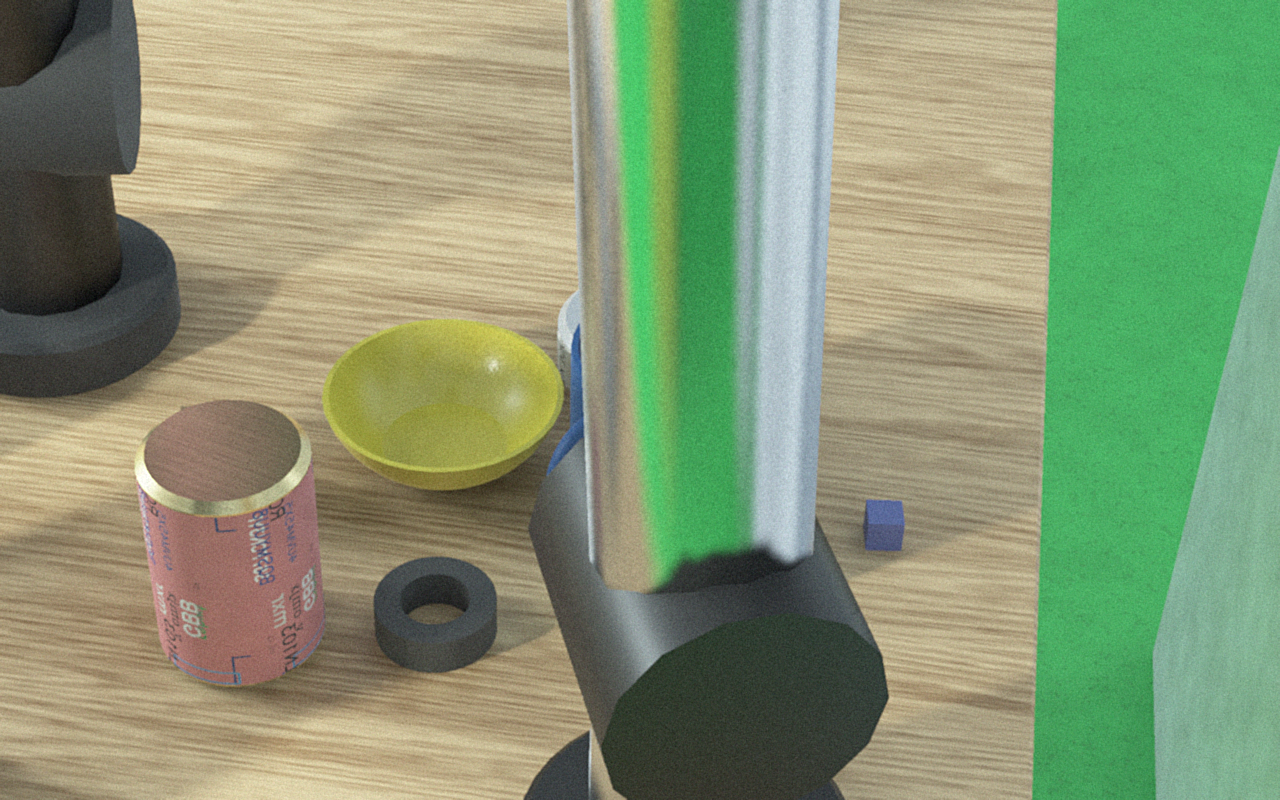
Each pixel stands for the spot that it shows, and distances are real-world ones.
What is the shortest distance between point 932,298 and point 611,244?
57.9 centimetres

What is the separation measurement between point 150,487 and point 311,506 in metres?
0.070

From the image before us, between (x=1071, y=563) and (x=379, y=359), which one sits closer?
(x=379, y=359)

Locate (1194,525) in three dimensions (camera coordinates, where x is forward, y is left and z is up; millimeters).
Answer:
(1967, -484, -109)

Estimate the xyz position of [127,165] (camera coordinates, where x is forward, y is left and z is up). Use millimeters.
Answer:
(1093, 248, 114)

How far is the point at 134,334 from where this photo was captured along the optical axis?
45.08 inches

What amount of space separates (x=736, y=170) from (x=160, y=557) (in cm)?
40.7

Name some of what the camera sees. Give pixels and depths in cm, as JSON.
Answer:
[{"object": "bowl", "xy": [443, 402], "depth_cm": 114.6}]

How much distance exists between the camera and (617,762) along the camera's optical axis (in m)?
0.774

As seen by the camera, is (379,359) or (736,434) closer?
(736,434)

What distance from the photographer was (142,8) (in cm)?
144.8

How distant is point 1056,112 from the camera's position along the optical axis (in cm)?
286.2

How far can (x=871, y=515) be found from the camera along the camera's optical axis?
1071 millimetres

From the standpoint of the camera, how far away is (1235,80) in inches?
115.59

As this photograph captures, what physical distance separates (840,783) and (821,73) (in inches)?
16.11

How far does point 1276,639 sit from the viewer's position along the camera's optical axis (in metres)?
1.530

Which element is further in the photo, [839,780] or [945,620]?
[945,620]

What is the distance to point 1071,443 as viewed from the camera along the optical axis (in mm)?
2362
